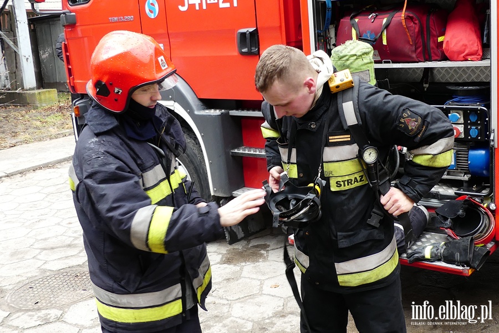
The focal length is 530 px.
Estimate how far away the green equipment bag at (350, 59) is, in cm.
324.6
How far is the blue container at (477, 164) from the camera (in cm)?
348.8
